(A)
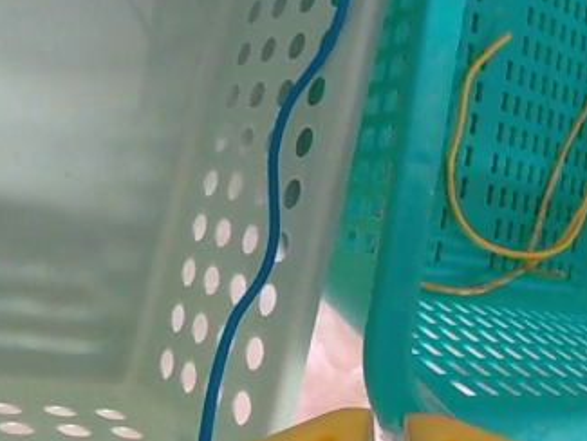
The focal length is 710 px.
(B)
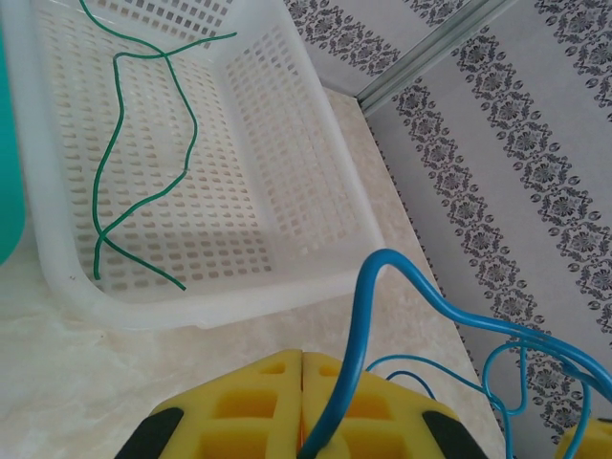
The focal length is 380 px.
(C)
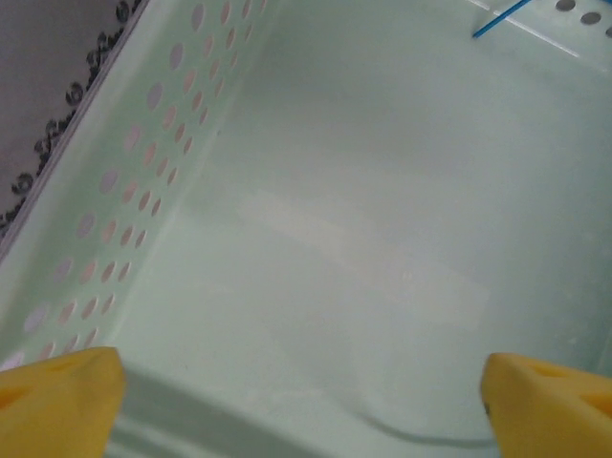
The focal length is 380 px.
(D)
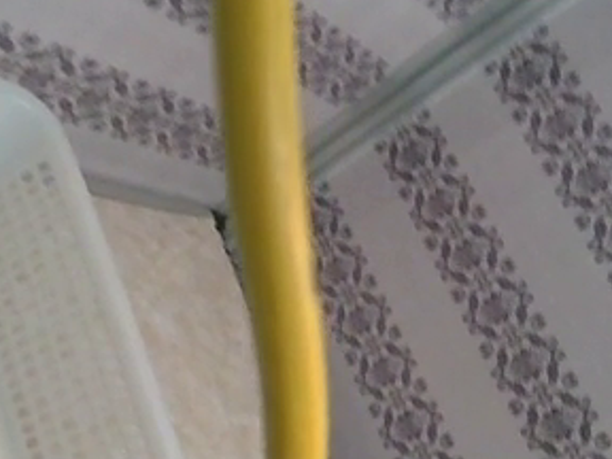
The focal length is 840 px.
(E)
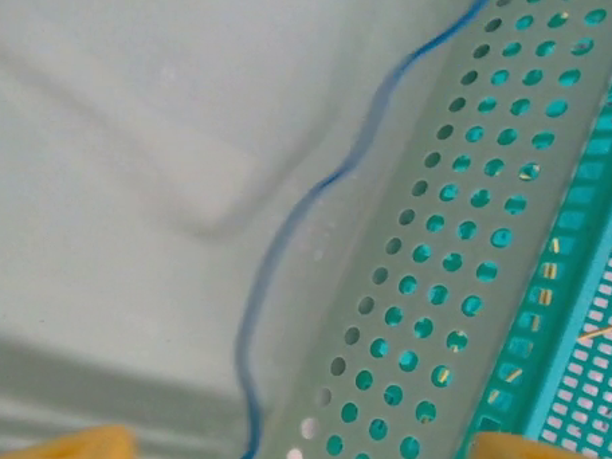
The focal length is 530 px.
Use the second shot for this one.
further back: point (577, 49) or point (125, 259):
Point (577, 49).
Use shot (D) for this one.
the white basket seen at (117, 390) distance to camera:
0.490m.
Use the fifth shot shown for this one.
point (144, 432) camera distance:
0.195m.
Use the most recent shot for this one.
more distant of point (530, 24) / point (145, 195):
Point (530, 24).
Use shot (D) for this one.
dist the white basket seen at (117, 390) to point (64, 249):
0.101m.
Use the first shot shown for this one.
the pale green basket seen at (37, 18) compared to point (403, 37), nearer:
Point (403, 37).
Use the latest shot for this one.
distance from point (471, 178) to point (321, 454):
0.129m.
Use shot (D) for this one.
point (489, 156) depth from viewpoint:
0.821m.
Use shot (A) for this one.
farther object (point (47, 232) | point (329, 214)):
Point (47, 232).
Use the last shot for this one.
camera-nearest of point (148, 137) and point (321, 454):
Point (148, 137).
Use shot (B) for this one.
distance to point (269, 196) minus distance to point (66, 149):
0.118m.
